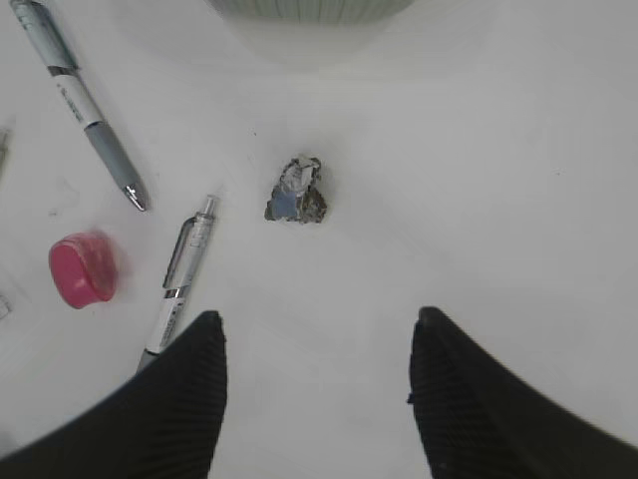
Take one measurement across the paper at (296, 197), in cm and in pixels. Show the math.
Real size: about 3.6 cm
Endpoints: (295, 221), (299, 157)
Size in pixels = sqrt((299 - 295)^2 + (221 - 157)^2) = 64 px
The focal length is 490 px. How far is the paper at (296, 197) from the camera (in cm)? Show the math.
Depth = focal length * real size / size in pixels = 490 * 3.6 / 64 = 27.6 cm
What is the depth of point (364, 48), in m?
0.292
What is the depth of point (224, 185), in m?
0.291
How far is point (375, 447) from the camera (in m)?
0.297
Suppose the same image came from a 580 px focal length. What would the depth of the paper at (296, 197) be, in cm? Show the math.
Depth = focal length * real size / size in pixels = 580 * 3.6 / 64 = 32.6 cm
